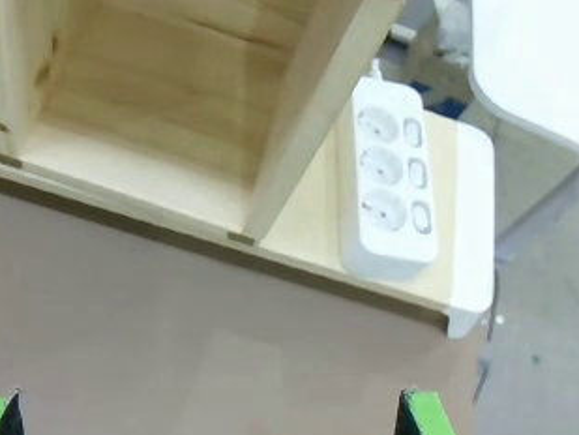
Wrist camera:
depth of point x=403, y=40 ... 2.123 m
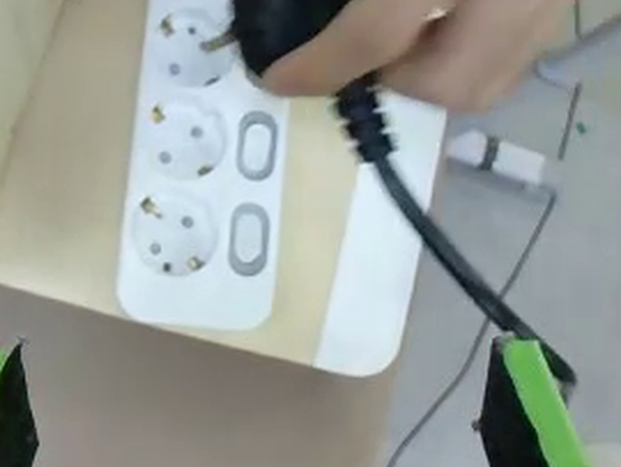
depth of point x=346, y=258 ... 0.413 m
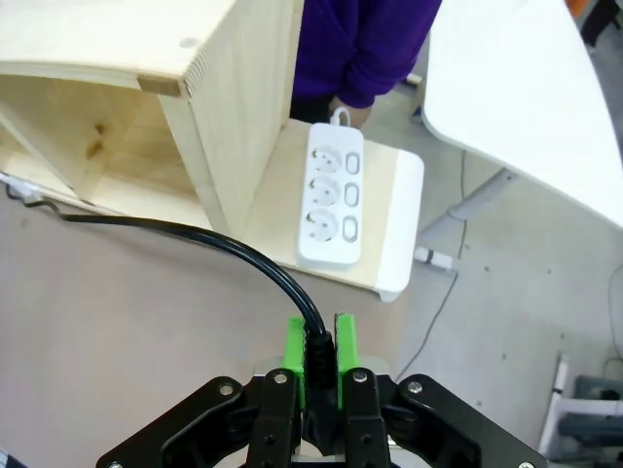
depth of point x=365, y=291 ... 0.461 m
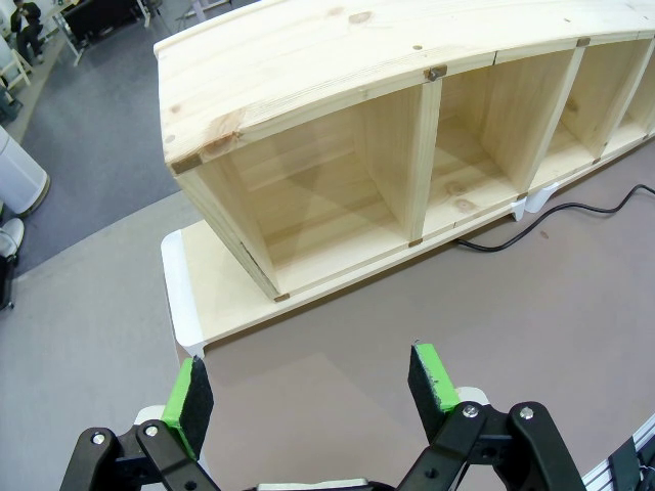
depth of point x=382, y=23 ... 0.284 m
